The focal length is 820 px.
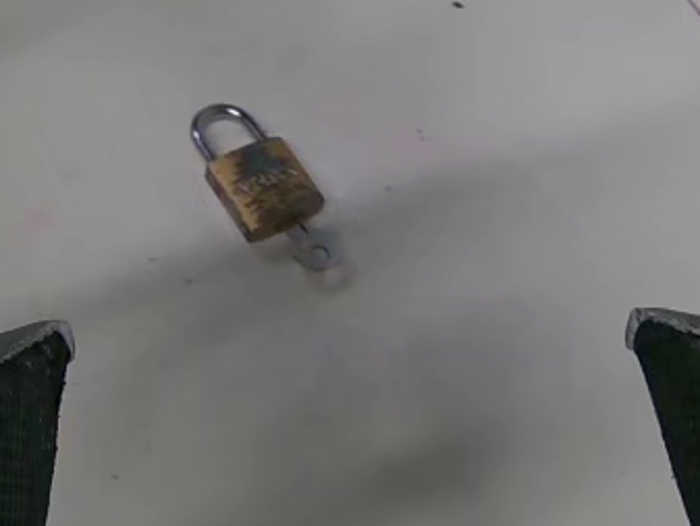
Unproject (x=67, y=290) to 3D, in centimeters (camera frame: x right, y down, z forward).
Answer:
(-6.9, 0.7, 19.4)

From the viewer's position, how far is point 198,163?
0.226 m

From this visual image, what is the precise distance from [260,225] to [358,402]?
2.01 inches

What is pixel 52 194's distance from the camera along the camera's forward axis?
8.21 inches

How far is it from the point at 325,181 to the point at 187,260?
0.155 ft

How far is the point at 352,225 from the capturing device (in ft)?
0.742

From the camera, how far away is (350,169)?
0.237 meters

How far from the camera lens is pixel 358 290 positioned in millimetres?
216

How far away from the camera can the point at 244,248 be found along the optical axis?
215 mm

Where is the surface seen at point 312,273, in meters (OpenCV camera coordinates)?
(-0.010, 0.003, 0.215)

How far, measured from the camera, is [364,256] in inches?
8.73

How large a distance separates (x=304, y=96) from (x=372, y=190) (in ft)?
0.122

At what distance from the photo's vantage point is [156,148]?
22.5 centimetres

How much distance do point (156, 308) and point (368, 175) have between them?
7.5cm

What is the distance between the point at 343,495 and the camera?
0.181 m

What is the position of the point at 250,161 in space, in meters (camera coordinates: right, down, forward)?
(-0.027, -0.027, 0.217)
